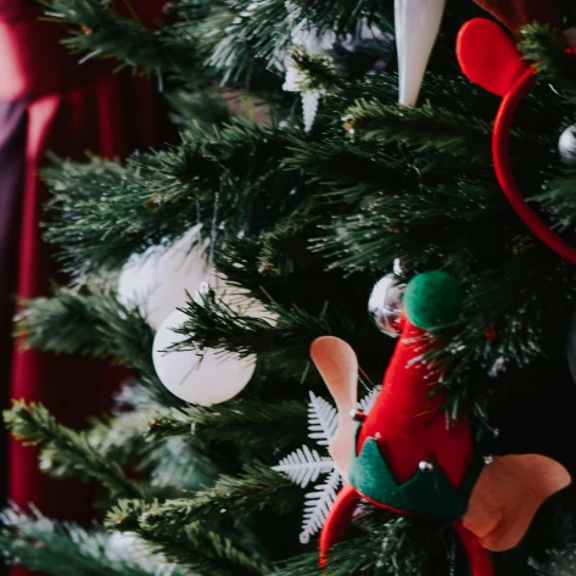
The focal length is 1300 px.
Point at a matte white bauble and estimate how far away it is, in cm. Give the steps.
Location: (163, 277)
Edge pixels: (127, 306), (206, 241)
Size in the image = sqrt((206 - 127)^2 + (306 - 241)^2) = 102 px
Real size ≈ 8.3 cm
Depth = focal length * real size / size in the image = 1300 * 8.3 / 102 = 105.8 cm
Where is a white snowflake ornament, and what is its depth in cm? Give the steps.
Location: (318, 464)
Edge pixels: (301, 542), (329, 403)
Size in the image = sqrt((329 - 301)^2 + (542 - 403)^2) = 142 px
Real size ≈ 10.3 cm
Depth = focal length * real size / size in the image = 1300 * 10.3 / 142 = 94.3 cm
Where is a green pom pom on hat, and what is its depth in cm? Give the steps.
Location: (432, 301)
Edge pixels: (425, 330), (440, 272)
Size in the image = sqrt((440 - 425)^2 + (330 - 272)^2) = 60 px
Real size ≈ 3.9 cm
Depth = focal length * real size / size in the image = 1300 * 3.9 / 60 = 84.5 cm
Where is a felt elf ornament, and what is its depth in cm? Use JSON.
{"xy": [428, 451], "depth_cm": 87.2}
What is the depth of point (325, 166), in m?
0.91
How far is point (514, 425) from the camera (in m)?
1.02
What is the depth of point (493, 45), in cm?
83.6
